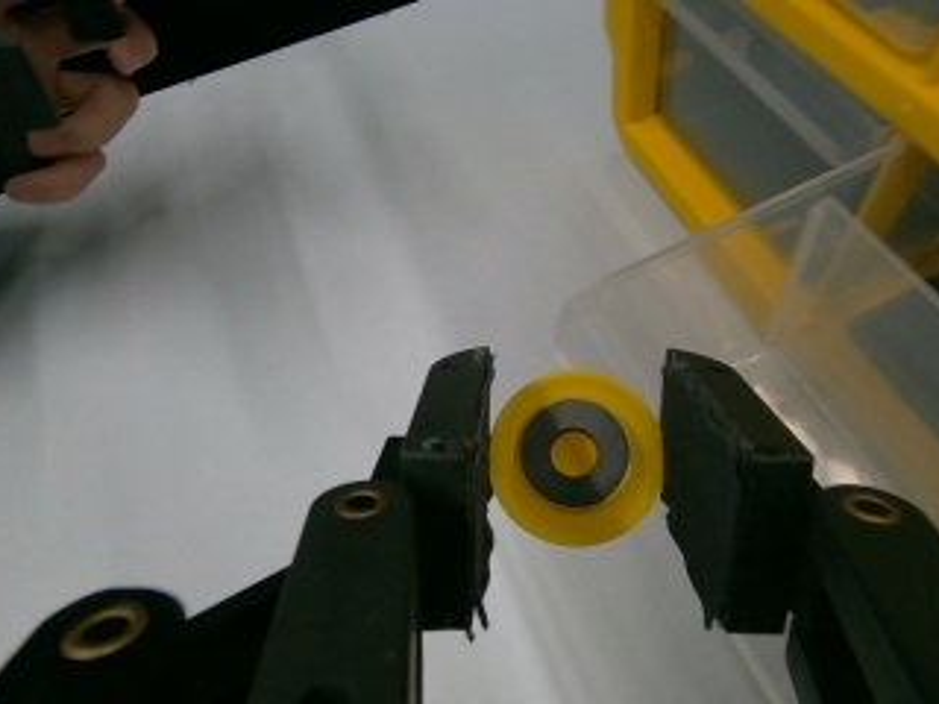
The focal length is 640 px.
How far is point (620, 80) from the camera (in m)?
0.281
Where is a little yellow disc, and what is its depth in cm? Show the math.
Location: (576, 432)
Edges: (576, 371), (576, 544)
Size in pixels = 544 − 371 = 173 px
Actual size ≈ 2.4 cm
Depth = focal length × actual size ÷ size in pixels = 640 × 2.4 ÷ 173 = 8.9 cm
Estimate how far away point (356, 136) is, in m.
0.346
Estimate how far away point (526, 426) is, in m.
0.090
